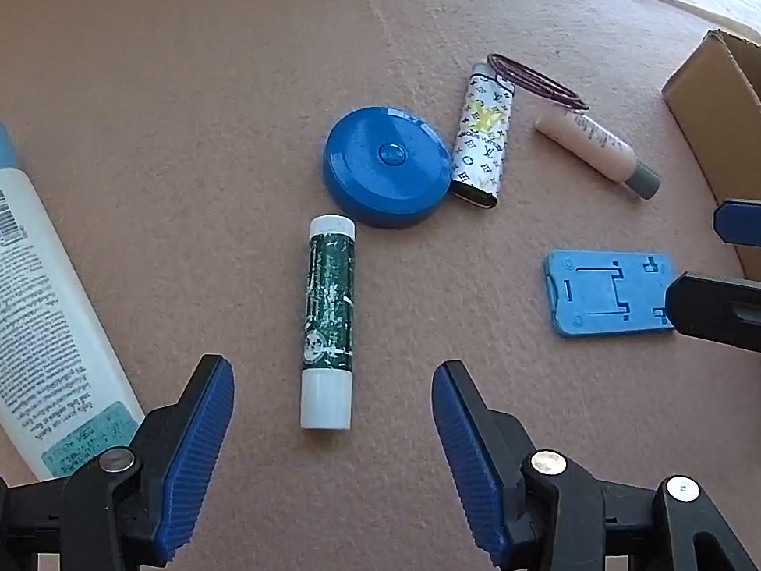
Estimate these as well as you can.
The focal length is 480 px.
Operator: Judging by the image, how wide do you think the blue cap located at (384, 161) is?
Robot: roughly 50 millimetres
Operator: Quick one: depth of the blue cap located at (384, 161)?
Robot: roughly 178 millimetres
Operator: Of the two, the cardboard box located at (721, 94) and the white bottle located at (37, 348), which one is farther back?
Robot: the cardboard box
